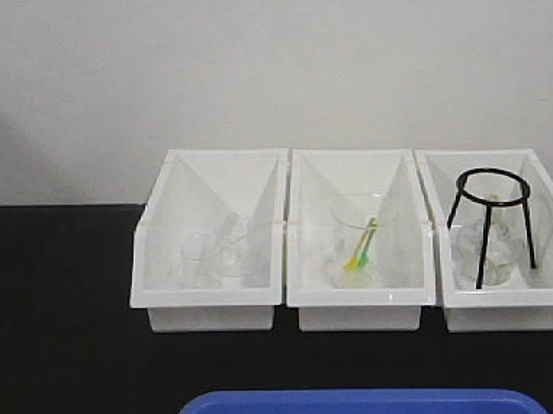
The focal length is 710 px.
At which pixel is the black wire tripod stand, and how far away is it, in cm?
(478, 170), 91.5 cm
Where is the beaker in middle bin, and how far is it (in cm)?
(356, 230), 93.7 cm
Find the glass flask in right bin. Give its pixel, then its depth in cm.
(504, 262), 85.0 cm
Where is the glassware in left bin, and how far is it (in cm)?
(206, 259), 87.6 cm
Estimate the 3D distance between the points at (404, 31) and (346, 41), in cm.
7.6
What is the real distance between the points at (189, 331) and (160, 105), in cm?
32.0
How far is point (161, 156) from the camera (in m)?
0.979
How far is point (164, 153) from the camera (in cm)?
97.7
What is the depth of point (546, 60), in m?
0.939
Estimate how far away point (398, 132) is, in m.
0.976
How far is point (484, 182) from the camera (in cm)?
92.2
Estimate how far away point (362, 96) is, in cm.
95.6
